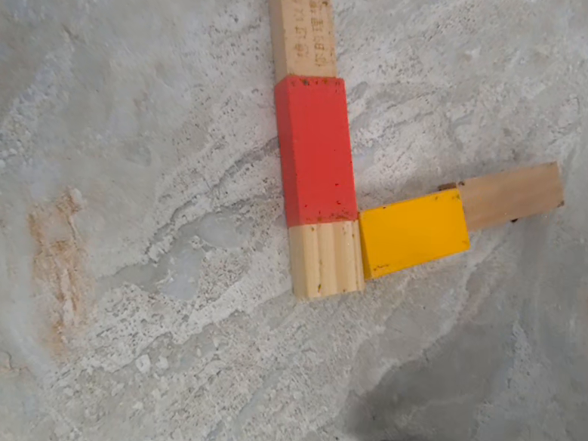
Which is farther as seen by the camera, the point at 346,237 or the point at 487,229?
the point at 487,229

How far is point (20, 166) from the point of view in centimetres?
18.3

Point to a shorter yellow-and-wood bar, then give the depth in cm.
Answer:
(417,231), 24.1 cm

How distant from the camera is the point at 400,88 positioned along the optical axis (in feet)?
0.860

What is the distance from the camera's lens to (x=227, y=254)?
0.215 m

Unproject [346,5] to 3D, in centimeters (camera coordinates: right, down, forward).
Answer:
(2.5, -9.8, 25.1)

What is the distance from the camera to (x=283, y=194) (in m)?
0.228

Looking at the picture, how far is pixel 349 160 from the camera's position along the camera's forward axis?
0.228 meters

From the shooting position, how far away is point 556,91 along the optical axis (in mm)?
314

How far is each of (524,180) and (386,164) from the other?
0.082 meters

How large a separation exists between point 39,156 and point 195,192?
60 mm

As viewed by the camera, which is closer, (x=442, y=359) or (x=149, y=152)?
(x=149, y=152)

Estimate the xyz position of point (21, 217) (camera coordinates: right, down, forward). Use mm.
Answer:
(-100, -1, 182)

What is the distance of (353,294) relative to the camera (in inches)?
9.49

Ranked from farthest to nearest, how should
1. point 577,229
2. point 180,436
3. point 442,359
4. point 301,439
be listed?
point 577,229
point 442,359
point 301,439
point 180,436

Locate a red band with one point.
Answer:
(310,97)

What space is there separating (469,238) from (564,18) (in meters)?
0.154

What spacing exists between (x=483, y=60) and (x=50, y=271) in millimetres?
244

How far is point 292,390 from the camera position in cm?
22.4
